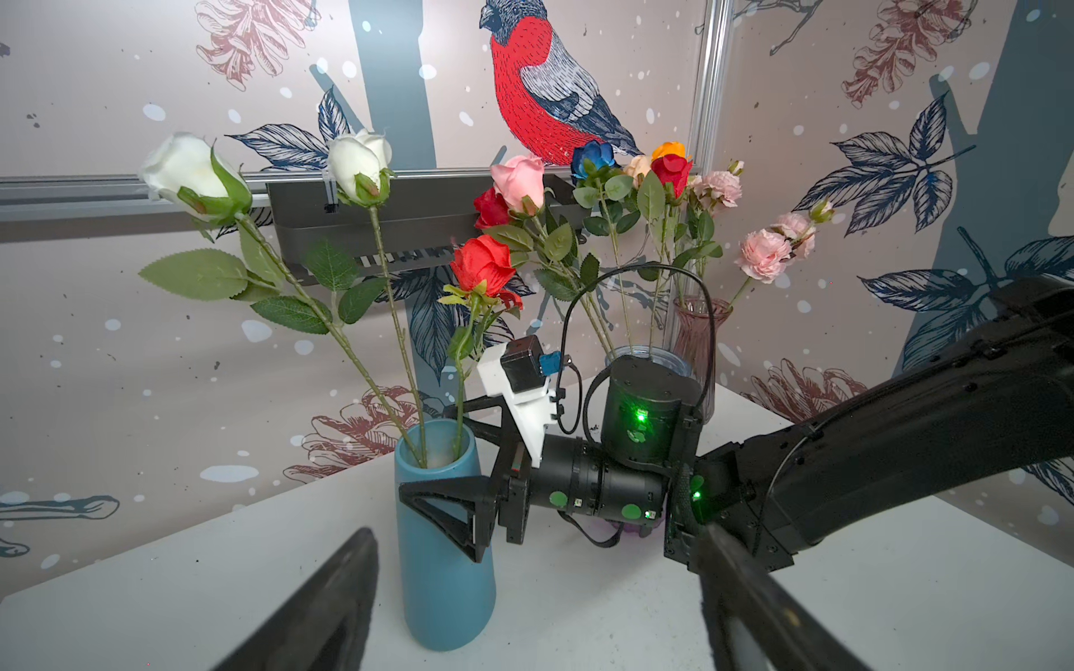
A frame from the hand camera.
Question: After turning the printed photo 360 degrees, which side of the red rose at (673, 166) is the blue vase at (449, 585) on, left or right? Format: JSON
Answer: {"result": "left"}

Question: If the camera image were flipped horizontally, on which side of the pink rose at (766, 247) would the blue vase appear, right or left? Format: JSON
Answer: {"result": "right"}

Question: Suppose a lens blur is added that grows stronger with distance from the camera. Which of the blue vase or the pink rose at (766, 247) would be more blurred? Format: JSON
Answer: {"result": "the pink rose"}

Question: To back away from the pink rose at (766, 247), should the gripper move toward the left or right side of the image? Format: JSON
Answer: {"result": "left"}

